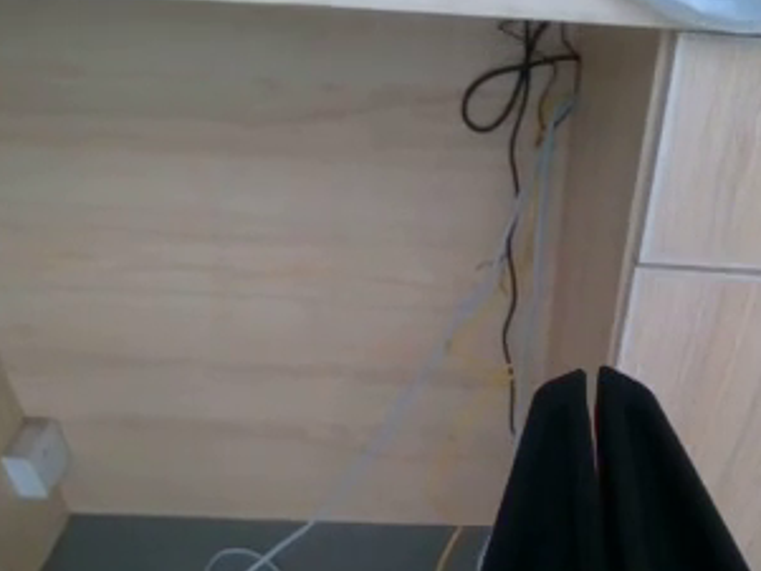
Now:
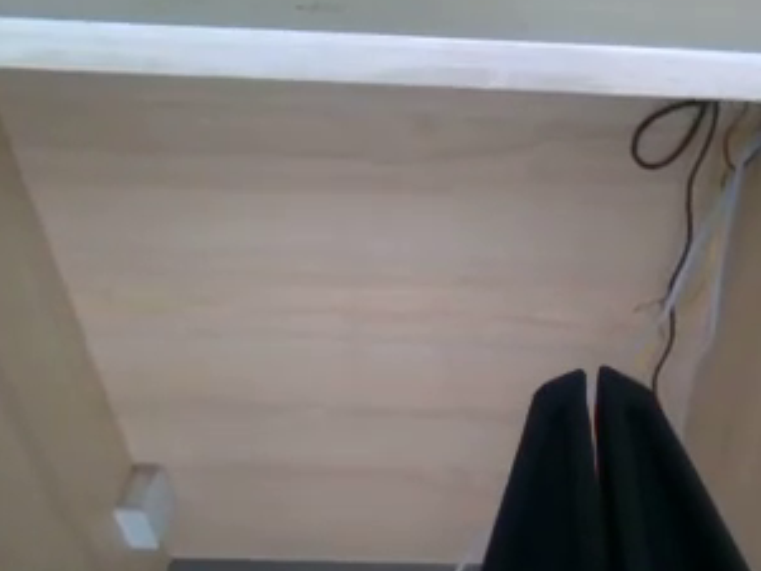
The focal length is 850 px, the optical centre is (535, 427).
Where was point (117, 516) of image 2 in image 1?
[5, 465]
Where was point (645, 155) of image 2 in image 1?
[475, 119]
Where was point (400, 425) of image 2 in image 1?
[275, 382]
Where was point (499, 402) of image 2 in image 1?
[364, 360]
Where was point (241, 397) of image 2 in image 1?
[121, 352]
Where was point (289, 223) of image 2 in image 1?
[149, 182]
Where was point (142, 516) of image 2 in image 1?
[29, 465]
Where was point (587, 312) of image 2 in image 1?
[438, 272]
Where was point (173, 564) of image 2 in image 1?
[71, 518]
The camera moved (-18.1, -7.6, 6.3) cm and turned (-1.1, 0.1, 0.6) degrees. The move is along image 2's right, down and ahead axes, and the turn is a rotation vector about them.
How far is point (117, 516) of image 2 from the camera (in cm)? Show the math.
In image 1: (5, 465)
Lens distortion: small
Without the rotation = (5, 465) rotated by (1.1, -0.1, -0.6) degrees = (4, 454)
Disparity in x = 4 - 117 = -113 px
Pixels from centre = 4 - 535 = -531 px
Depth = (focal length * move right - pixels from centre * move ahead) / disparity = (850 * (-18.1) - (-531) * 6.3) / (-113) = (-15385 - (-3345.3)) / (-113) = -12039.7 / (-113) = 106.5 cm
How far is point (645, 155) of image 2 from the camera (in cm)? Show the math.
In image 1: (475, 119)
Lens distortion: small
Without the rotation = (475, 119) rotated by (1.1, -0.1, -0.6) degrees = (470, 101)
Disparity in x = 470 - 645 = -175 px
Pixels from centre = 470 - 535 = -65 px
Depth = (focal length * move right - pixels from centre * move ahead) / disparity = (850 * (-18.1) - (-65) * 6.3) / (-175) = (-15385 - (-409.5)) / (-175) = -14975.5 / (-175) = 85.6 cm
